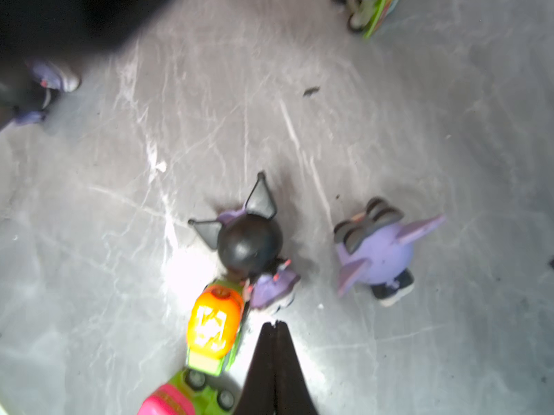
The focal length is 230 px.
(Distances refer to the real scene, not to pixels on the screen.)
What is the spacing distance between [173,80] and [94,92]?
0.06 m

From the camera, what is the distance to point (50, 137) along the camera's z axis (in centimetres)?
17.1

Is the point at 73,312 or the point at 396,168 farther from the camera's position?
the point at 73,312

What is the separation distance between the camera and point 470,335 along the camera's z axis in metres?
0.14

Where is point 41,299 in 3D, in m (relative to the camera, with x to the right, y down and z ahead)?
(-0.173, 0.063, 0.170)

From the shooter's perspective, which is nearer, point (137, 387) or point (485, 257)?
point (485, 257)

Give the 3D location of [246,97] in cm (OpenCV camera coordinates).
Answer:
(-2.0, -6.9, 15.3)

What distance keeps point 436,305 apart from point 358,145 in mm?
100

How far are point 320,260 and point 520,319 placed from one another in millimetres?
113

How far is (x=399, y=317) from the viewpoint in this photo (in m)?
0.14

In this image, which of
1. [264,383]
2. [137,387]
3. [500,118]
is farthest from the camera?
[137,387]

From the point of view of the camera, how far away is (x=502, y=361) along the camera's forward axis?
0.14 metres

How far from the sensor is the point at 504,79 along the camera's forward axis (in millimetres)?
136

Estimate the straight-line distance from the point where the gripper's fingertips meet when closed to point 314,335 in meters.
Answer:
0.06

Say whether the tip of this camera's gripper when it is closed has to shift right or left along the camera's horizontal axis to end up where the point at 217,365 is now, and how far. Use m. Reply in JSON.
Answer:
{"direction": "left", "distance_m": 0.029}

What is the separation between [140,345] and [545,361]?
24.3 centimetres

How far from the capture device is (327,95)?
0.483 feet

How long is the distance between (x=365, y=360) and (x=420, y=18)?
0.20 m

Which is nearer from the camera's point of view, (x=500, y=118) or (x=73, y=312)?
(x=500, y=118)

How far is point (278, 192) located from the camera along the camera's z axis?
150mm

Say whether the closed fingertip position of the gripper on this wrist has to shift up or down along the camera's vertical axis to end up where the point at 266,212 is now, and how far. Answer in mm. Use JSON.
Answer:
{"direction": "up", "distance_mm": 46}

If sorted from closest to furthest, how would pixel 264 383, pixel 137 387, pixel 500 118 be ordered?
1. pixel 264 383
2. pixel 500 118
3. pixel 137 387

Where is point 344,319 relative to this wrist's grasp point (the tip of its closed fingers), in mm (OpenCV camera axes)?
(43, 16, 49)

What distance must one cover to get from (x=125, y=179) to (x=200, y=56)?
9.6cm

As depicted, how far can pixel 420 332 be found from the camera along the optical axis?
5.50 inches

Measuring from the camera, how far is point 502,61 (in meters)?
0.14

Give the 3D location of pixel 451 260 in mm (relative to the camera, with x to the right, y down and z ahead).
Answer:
(102, 29, 138)
